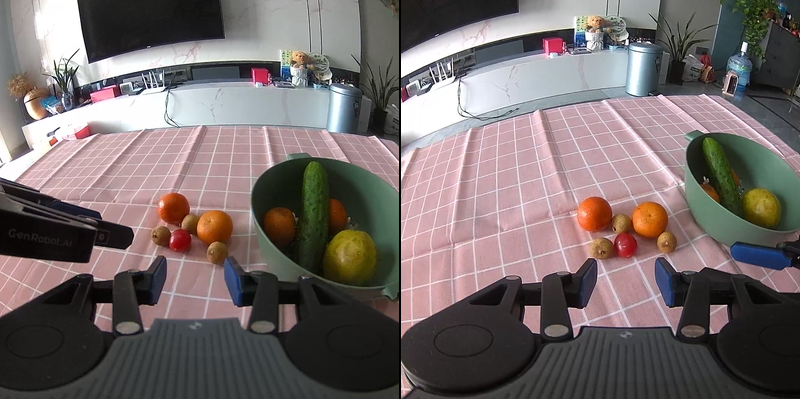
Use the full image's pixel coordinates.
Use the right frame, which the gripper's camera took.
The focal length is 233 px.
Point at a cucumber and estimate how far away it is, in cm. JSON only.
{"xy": [721, 174], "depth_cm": 29.6}
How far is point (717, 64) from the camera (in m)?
2.137
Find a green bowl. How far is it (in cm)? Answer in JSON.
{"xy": [777, 162], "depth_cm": 31.6}
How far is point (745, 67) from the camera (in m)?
1.849
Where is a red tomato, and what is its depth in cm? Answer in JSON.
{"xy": [625, 245], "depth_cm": 25.9}
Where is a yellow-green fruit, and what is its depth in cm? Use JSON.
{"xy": [761, 208], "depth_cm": 27.0}
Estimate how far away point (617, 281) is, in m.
0.250
